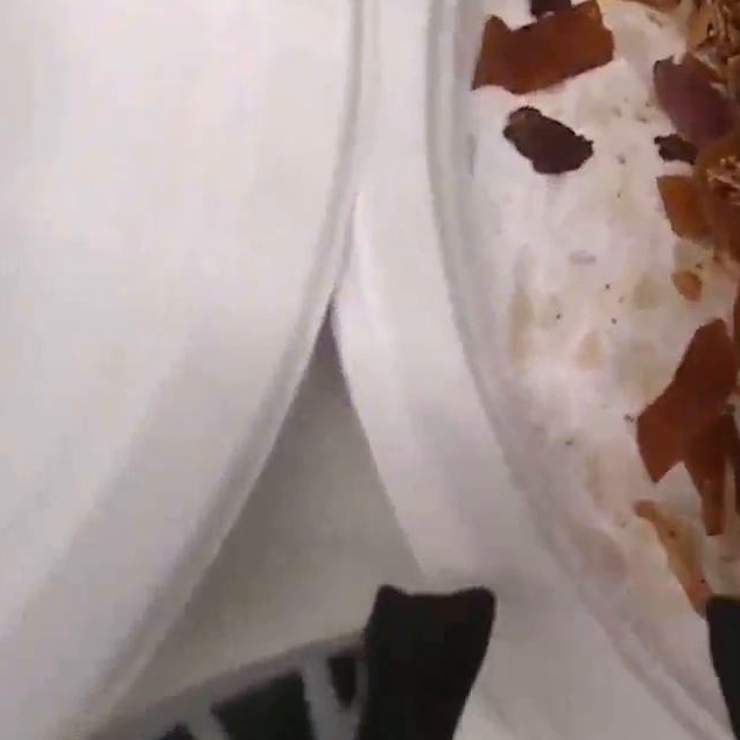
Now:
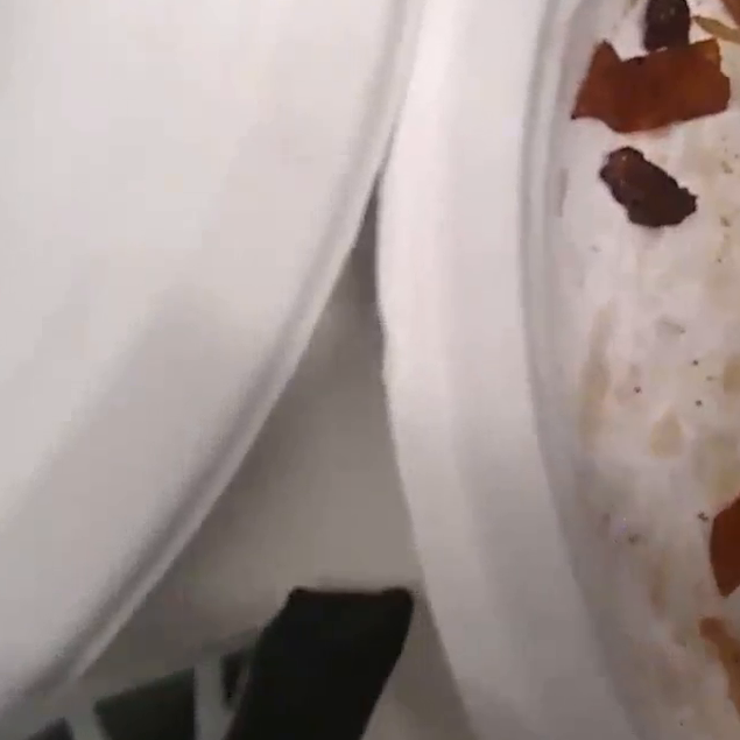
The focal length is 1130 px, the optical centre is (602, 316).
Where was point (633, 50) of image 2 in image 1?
[521, 19]
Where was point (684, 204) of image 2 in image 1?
[582, 150]
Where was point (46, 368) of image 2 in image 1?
[55, 361]
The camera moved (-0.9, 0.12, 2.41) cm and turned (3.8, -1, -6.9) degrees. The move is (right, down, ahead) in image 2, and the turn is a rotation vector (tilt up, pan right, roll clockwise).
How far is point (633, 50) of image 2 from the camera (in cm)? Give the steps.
Match in image 1: (521, 19)
Lens distortion: small
Corrected for the turn = (521, 19) rotated by (-3.8, 1, 6.9) degrees = (573, 92)
Parallax in x = 573 − 633 = -60 px
Pixels from centre = 573 − 602 = -29 px
Depth = (focal length × move right − pixels from centre × move ahead) ÷ parallax = (1130 × (-0.9) − (-29) × 2.41) ÷ (-60) = (-1017 − (-69.89)) ÷ (-60) = -947.11 ÷ (-60) = 15.8 cm
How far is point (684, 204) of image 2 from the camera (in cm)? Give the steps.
Match in image 1: (582, 150)
Lens distortion: small
Corrected for the turn = (582, 150) rotated by (-3.8, 1, 6.9) degrees = (617, 226)
Parallax in x = 617 − 684 = -67 px
Pixels from centre = 617 − 602 = 15 px
Depth = (focal length × move right − pixels from centre × move ahead) ÷ parallax = (1130 × (-0.9) − 15 × 2.41) ÷ (-67) = (-1017 − 36.15) ÷ (-67) = -1053.15 ÷ (-67) = 15.7 cm
